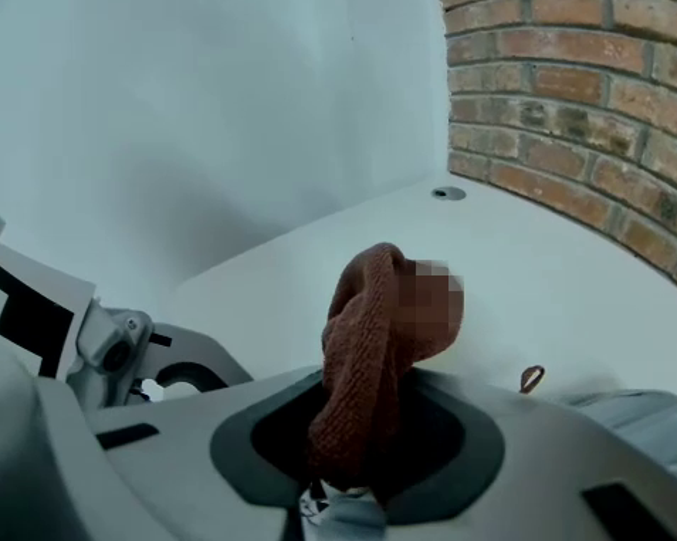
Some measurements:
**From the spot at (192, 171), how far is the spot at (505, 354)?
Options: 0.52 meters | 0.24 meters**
0.52 meters

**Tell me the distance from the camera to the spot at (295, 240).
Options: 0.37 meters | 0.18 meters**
0.37 meters

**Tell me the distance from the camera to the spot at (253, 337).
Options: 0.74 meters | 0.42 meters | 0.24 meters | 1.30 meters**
0.24 meters

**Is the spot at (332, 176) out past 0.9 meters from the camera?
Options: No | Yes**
No

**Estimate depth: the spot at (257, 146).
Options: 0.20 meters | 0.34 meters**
0.34 meters

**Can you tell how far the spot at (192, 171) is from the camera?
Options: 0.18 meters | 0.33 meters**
0.33 meters

